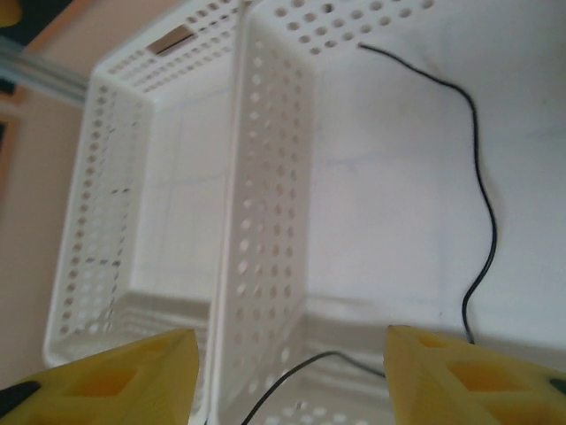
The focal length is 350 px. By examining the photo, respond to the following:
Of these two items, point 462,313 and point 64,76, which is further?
point 64,76

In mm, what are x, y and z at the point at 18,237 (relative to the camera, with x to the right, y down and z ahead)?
(-402, 33, 525)

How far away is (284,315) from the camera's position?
25.5cm

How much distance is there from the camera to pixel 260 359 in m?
0.233

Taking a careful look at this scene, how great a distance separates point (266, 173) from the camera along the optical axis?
0.252m

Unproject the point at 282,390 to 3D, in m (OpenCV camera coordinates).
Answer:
(0.000, 0.122, 0.242)

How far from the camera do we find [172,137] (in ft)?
1.405

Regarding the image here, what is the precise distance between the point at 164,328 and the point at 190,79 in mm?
284

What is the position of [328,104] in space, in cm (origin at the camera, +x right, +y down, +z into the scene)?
(3.8, -9.3, 29.0)

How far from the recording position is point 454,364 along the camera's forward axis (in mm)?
69

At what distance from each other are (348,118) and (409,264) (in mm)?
123

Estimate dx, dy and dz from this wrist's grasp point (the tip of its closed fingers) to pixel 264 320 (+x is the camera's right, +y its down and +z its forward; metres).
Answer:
(-0.014, 0.037, 0.146)

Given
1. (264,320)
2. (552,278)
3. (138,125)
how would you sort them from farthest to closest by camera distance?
(138,125) > (264,320) > (552,278)

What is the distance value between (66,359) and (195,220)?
180 mm

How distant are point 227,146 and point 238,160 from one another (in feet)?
0.043

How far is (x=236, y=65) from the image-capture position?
24.5 centimetres

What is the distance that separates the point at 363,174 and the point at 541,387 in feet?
0.686

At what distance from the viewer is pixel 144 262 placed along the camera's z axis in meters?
0.416

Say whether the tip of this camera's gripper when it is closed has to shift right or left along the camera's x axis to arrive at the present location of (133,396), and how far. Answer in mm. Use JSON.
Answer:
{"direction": "left", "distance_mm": 28}

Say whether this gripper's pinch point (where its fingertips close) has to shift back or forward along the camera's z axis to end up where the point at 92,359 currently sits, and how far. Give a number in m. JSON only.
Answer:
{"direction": "back", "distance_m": 0.020}

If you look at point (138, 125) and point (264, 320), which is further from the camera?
point (138, 125)

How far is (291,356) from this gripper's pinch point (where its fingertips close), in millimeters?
177

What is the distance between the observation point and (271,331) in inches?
9.58

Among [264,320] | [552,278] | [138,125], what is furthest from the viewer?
[138,125]

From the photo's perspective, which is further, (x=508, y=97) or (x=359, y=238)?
(x=359, y=238)

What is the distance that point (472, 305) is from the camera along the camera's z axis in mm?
202

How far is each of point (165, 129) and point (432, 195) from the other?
1.111 feet
